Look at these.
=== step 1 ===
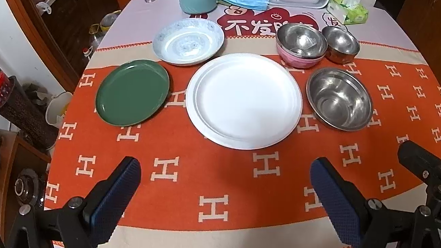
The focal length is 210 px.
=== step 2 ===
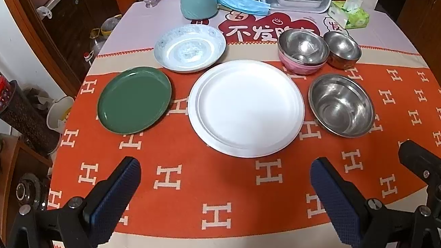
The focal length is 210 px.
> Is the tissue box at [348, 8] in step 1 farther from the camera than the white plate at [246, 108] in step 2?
Yes.
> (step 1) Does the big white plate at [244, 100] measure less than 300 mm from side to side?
Yes.
